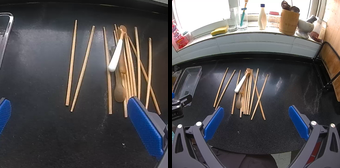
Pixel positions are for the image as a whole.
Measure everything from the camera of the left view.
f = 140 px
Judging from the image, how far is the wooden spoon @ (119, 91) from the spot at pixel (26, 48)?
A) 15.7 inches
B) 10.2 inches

B

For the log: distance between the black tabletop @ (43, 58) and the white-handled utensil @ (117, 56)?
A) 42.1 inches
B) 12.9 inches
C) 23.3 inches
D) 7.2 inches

D

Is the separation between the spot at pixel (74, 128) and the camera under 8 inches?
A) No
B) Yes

A

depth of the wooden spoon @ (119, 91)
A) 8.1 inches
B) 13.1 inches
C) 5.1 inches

B

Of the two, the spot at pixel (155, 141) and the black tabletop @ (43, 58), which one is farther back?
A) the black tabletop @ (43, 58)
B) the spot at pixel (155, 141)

A

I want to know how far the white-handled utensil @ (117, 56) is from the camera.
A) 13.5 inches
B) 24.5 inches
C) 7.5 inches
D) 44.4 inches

A

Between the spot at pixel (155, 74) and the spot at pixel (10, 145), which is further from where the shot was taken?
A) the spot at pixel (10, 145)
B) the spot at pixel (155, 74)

B

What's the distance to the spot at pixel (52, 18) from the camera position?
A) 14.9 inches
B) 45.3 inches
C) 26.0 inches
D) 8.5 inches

A

